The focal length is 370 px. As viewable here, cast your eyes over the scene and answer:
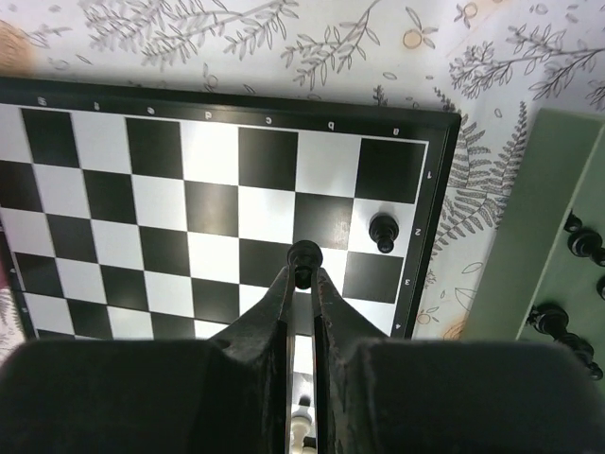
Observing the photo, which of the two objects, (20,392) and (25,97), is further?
(25,97)

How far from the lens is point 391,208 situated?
7.71 inches

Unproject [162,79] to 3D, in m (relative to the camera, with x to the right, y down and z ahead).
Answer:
(-0.079, -0.083, 0.202)

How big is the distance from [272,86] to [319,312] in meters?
0.139

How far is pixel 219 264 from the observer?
225mm

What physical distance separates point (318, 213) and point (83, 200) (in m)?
0.142

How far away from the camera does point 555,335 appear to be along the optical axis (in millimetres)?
218

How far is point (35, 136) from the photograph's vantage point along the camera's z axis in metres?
0.209

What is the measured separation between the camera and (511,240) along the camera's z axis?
18.6cm

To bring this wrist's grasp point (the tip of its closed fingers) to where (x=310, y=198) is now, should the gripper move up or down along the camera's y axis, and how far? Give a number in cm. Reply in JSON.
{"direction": "up", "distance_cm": 3.7}

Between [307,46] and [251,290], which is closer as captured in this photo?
[307,46]

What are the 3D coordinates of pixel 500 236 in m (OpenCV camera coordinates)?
(0.107, 0.003, 0.203)

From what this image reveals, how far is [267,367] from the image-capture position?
0.201ft

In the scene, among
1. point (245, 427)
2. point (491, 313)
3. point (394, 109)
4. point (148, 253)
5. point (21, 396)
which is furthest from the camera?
point (148, 253)

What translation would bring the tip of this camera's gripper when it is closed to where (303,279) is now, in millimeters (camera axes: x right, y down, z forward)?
(1, 1, 4)

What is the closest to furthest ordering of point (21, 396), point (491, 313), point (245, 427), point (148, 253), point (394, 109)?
point (21, 396), point (245, 427), point (394, 109), point (491, 313), point (148, 253)

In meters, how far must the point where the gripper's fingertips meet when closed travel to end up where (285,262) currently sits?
0.070

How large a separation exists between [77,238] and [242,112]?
0.138 m

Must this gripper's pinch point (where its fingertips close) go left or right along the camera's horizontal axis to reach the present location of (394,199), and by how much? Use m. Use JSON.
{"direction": "right", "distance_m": 0.048}

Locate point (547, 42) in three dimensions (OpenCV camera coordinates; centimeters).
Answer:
(11.2, -8.8, 17.0)

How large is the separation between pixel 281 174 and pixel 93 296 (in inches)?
6.34

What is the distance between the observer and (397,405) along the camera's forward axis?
0.103 ft

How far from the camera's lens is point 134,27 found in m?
0.194

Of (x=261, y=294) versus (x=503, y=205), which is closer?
(x=503, y=205)

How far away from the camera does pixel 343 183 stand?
0.637 ft

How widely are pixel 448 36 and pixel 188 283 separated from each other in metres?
0.199

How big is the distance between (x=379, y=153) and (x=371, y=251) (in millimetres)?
55
